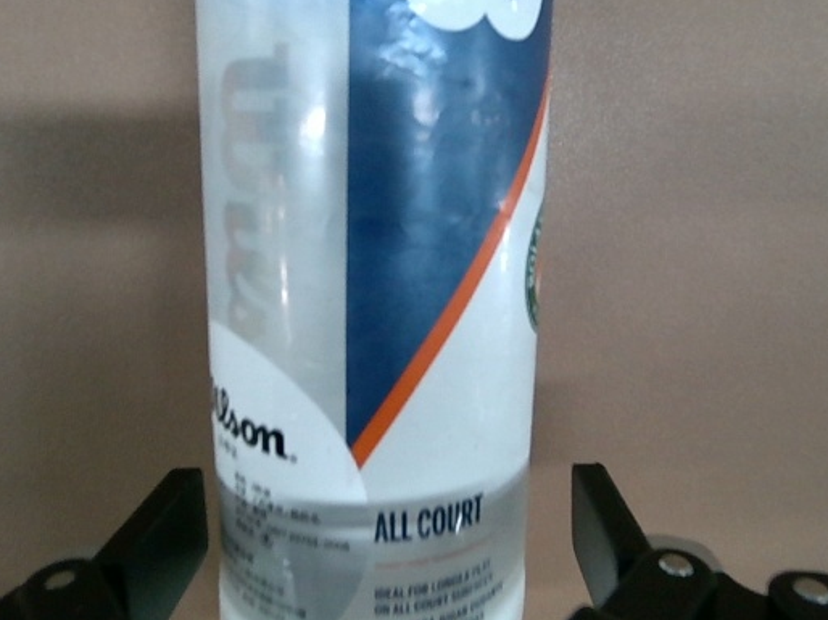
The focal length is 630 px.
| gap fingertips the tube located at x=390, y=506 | 50 mm. |
